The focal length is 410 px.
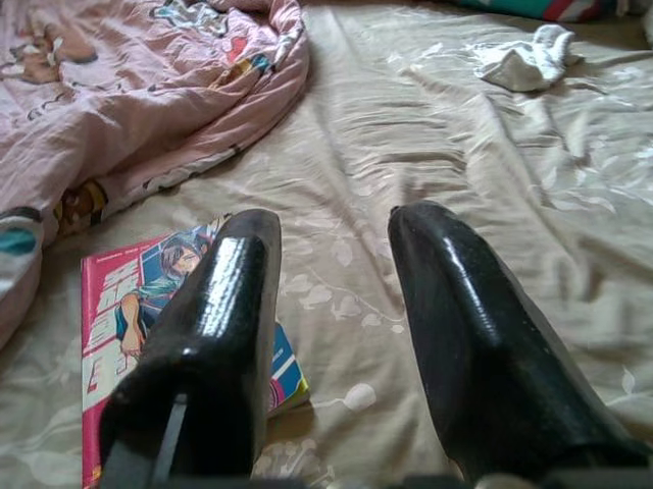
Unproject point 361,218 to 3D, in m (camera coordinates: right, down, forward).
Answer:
(0.034, -0.021, 0.401)

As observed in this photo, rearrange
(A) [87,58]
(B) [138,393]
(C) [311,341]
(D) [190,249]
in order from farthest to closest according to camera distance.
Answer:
1. (A) [87,58]
2. (D) [190,249]
3. (C) [311,341]
4. (B) [138,393]

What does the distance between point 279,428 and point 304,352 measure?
0.177 ft

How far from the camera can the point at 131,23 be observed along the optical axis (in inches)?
31.02

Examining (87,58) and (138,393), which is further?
(87,58)

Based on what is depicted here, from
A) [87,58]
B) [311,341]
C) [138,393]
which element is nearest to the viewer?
[138,393]

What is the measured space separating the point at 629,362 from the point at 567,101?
0.421m

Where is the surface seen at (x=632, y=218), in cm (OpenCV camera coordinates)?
(29.9, -2.1, 39.5)

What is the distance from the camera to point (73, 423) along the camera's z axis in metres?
0.266

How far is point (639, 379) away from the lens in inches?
11.07

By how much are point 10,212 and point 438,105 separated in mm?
506

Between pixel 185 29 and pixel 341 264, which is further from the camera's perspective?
pixel 185 29

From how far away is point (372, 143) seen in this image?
0.502 m

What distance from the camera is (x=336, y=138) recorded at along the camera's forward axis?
51.4 cm

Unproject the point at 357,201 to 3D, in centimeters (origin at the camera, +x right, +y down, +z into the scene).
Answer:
(3.2, -4.0, 42.1)

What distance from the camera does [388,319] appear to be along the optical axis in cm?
31.3

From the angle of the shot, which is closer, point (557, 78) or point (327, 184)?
point (327, 184)

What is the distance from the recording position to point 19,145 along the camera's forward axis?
37.9 centimetres

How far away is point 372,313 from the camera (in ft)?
1.045

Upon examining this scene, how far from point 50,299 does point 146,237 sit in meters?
0.094

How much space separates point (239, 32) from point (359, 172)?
44.1cm

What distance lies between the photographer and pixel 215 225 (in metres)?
0.396

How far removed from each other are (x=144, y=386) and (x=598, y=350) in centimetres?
33.0
